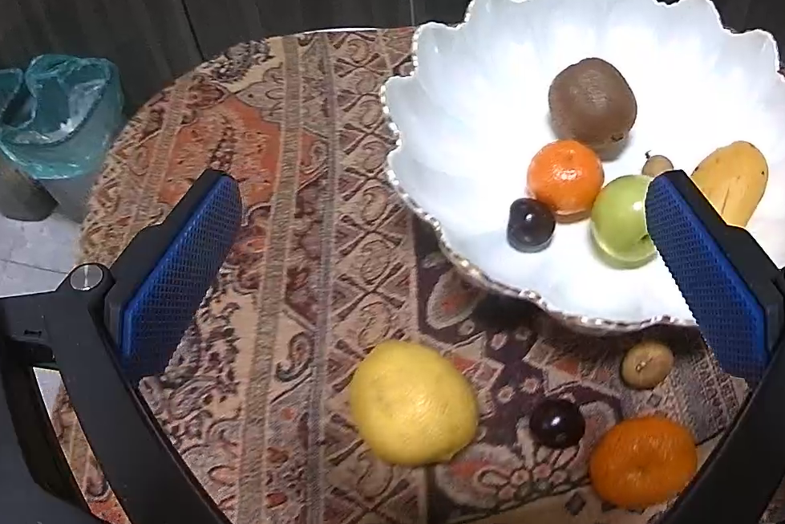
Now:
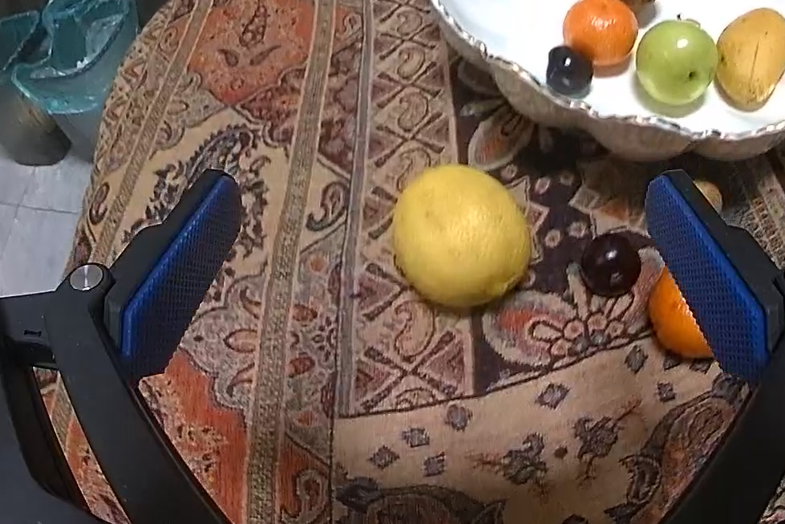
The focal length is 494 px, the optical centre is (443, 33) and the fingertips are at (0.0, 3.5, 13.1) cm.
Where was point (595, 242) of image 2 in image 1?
[542, 406]
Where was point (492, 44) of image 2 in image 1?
[448, 216]
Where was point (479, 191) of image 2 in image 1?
[427, 379]
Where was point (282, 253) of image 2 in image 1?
[254, 401]
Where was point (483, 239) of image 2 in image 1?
[429, 424]
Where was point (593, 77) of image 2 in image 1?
[556, 227]
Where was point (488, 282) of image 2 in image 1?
[435, 454]
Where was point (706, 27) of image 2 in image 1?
[677, 164]
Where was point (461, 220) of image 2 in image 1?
[409, 408]
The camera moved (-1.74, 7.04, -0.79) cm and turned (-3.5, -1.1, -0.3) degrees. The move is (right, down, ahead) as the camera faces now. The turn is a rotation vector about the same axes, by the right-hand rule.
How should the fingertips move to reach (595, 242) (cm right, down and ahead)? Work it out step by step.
Match in image 1: (542, 406)
Lens distortion: too large to triangulate
Depth ≈ 19.0 cm
Right of the camera ≈ 6.4 cm
Down from the camera ≈ 8.9 cm
Offset = (right, down, depth) - fingertips = (6.4, 8.9, 19.0) - (0.0, 3.5, 13.1) = (6.4, 5.4, 5.9) cm
Between the fingers? no
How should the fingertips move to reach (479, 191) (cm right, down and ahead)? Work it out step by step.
Match in image 1: (427, 379)
Lens distortion: too large to triangulate
Depth ≈ 17.9 cm
Right of the camera ≈ 1.4 cm
Down from the camera ≈ 6.0 cm
Offset = (right, down, depth) - fingertips = (1.4, 6.0, 17.9) - (0.0, 3.5, 13.1) = (1.4, 2.5, 4.8) cm
Between the fingers? no
